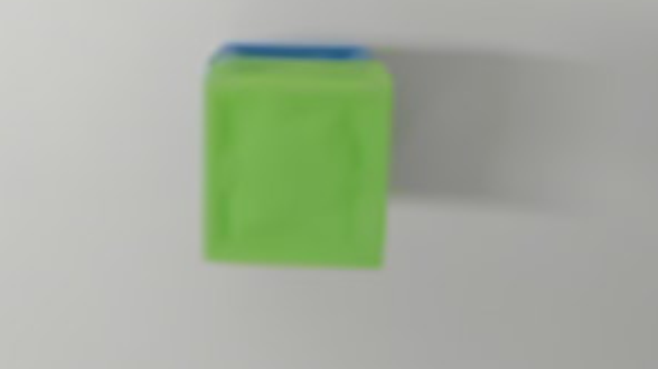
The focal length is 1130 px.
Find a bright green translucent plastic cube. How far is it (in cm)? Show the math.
Position in the image: (296, 119)
Opposite edges: (206, 153), (387, 160)
Span in the image = √((387 − 206)² + (160 − 153)²) = 181 px
Actual span ≈ 5.2 cm
Depth = focal length × actual span ÷ span in the image = 1130 × 5.2 ÷ 181 = 32.5 cm
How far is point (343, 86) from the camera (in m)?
0.318
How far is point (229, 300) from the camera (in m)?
0.448
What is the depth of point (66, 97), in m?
0.427
